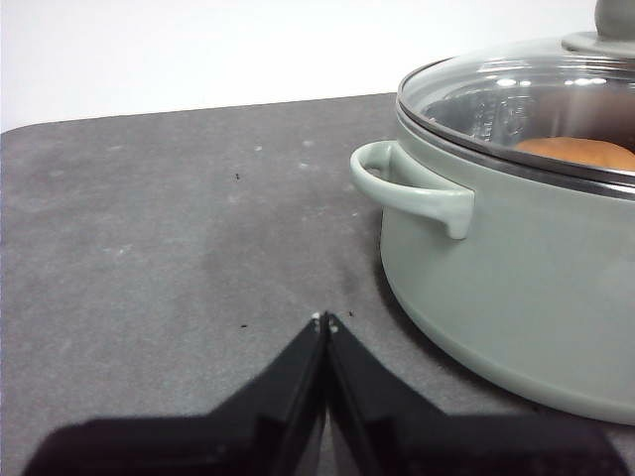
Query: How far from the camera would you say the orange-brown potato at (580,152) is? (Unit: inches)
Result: 11.9 inches.
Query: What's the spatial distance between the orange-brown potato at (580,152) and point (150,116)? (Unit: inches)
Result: 24.1 inches.
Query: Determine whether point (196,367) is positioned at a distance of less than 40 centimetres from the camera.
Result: Yes.
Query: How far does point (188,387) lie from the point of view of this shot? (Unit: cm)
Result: 26.2 centimetres.
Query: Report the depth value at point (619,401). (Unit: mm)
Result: 198 millimetres.
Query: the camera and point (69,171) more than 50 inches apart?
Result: No.
